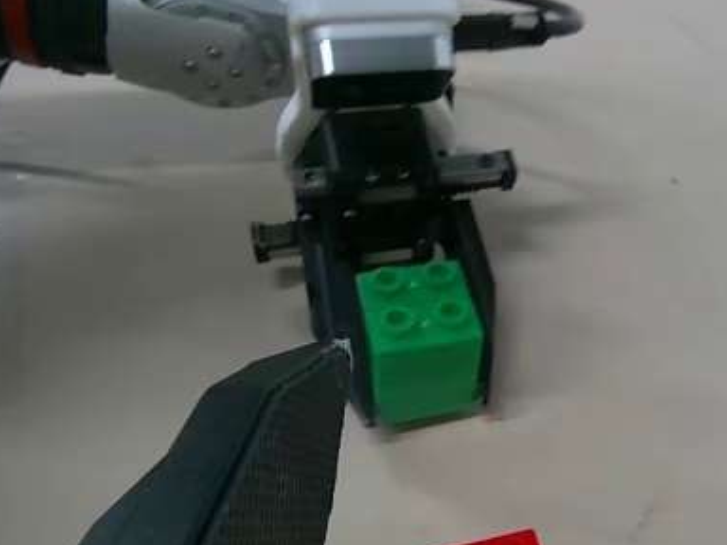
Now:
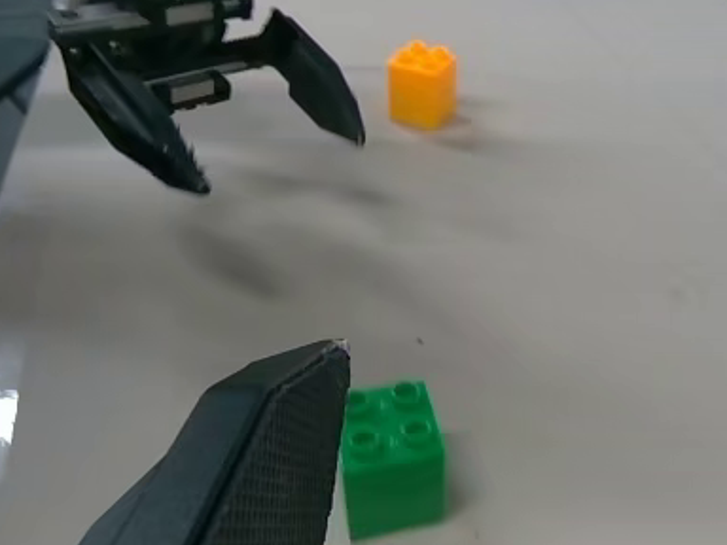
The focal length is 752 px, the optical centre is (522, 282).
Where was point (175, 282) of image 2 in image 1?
[164, 198]
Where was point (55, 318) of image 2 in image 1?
[44, 241]
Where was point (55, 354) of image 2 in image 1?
[50, 277]
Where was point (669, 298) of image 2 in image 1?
[670, 183]
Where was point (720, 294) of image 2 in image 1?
[721, 177]
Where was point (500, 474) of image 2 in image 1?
[520, 360]
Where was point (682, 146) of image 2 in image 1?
[669, 36]
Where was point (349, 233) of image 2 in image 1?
hidden
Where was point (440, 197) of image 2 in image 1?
hidden
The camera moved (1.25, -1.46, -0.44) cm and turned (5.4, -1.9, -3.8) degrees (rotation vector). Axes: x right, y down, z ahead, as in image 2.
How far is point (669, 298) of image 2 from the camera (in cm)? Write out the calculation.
Match in image 1: (670, 183)
Lens distortion: small
Without the rotation = (670, 183) rotated by (-5.4, 1.9, 3.8) degrees = (699, 265)
Parallax in y = 265 - 298 = -33 px
Pixels from centre = 265 - 282 = -17 px
Depth = (focal length · move down - pixels from centre · move ahead) / parallax = (752 · (-1.46) - (-17) · (-0.44)) / (-33) = (-1097.92 - 7.48) / (-33) = -1105.4 / (-33) = 33.5 cm
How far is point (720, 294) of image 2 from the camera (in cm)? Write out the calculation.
Match in image 1: (721, 177)
Lens distortion: small
Without the rotation = (721, 177) rotated by (-5.4, 1.9, 3.8) degrees = (750, 262)
Parallax in y = 262 - 294 = -32 px
Pixels from centre = 262 - 282 = -20 px
Depth = (focal length · move down - pixels from centre · move ahead) / parallax = (752 · (-1.46) - (-20) · (-0.44)) / (-32) = (-1097.92 - 8.8) / (-32) = -1106.72 / (-32) = 34.6 cm
